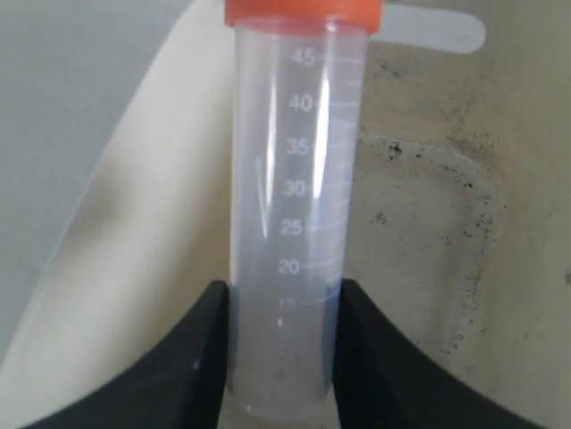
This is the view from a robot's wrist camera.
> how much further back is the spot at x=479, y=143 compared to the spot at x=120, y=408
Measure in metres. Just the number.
0.194
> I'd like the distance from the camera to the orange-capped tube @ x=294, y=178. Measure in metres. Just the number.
0.100
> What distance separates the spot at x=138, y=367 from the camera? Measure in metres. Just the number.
0.076
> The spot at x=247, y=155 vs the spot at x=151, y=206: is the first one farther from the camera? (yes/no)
no
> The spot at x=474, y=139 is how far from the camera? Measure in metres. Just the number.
0.256
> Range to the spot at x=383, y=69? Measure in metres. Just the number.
0.234
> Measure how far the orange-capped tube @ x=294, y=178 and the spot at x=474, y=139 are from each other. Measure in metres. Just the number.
0.192
